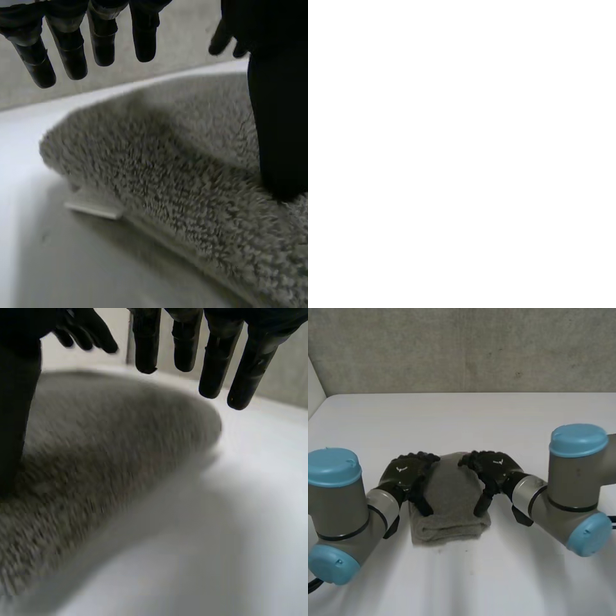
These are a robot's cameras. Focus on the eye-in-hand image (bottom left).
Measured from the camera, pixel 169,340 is 75.1 cm away.
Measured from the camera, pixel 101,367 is 75.9 cm away.
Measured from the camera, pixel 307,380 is 55.2 cm away.
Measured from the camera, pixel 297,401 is 57.3 cm away.
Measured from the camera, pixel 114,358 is 82.7 cm away.
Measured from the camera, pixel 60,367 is 69.7 cm away.
